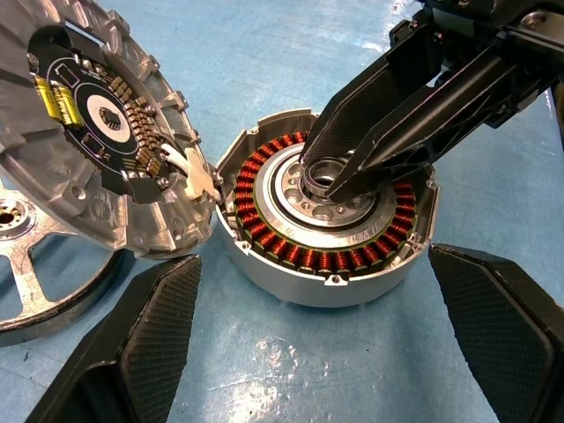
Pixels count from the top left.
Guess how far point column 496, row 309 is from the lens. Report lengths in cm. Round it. 7 centimetres
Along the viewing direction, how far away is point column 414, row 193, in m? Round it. 0.15 metres
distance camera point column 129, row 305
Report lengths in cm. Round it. 7 centimetres
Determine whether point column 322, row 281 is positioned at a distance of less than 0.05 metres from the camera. no
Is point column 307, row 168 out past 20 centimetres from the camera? no
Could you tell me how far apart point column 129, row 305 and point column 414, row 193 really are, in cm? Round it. 12 centimetres
